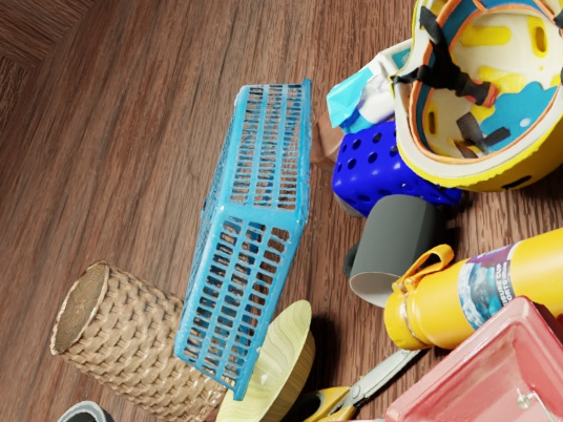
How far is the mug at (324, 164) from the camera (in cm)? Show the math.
Endpoints: (321, 108), (343, 213)
Physical span ≈ 12.6 cm
Span in pixels = √((343 - 321)² + (213 - 108)²) = 107 px
Focal length ≈ 960 px
Distance = focal length · physical span / span in pixels = 960 · 12.6 / 107 = 113.0 cm
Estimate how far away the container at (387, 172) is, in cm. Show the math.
Endpoints: (332, 190), (462, 191)
Physical span ≈ 13.8 cm
Span in pixels = √((462 - 332)² + (191 - 190)²) = 130 px
Distance = focal length · physical span / span in pixels = 960 · 13.8 / 130 = 101.9 cm
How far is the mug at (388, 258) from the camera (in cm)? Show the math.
Endpoints: (417, 197), (365, 301)
Physical span ≈ 12.0 cm
Span in pixels = √((417 - 365)² + (301 - 197)²) = 116 px
Distance = focal length · physical span / span in pixels = 960 · 12.0 / 116 = 99.3 cm
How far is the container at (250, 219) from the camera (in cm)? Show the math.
Endpoints: (305, 79), (216, 382)
Physical span ≈ 37.4 cm
Span in pixels = √((305 - 216)² + (382 - 79)²) = 316 px
Distance = focal length · physical span / span in pixels = 960 · 37.4 / 316 = 113.6 cm
